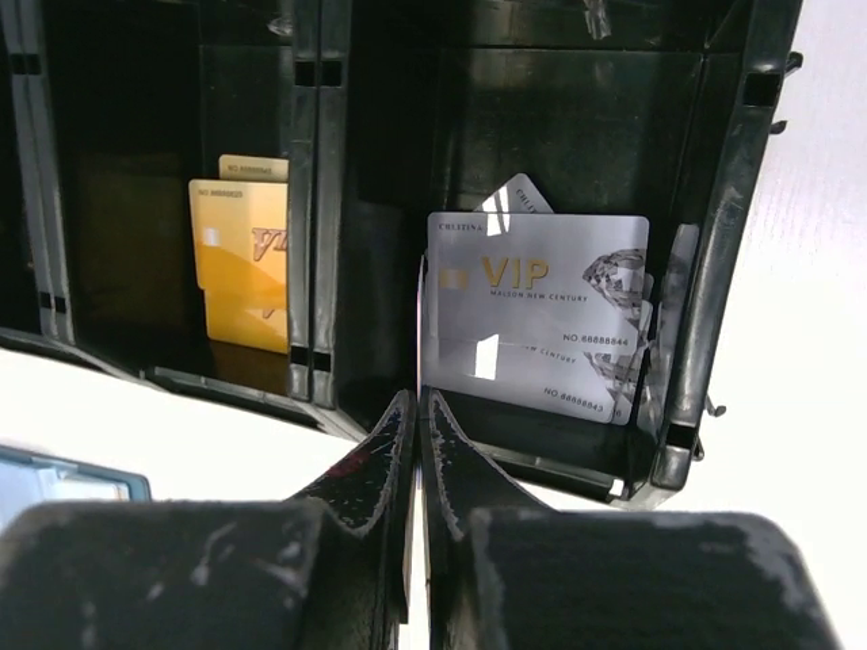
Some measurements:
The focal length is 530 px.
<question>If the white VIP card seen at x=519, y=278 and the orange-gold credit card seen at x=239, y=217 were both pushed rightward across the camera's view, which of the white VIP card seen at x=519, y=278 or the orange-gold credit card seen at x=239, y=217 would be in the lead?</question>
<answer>the white VIP card</answer>
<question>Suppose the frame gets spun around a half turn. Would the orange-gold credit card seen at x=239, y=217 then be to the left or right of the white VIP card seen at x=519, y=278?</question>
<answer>right</answer>
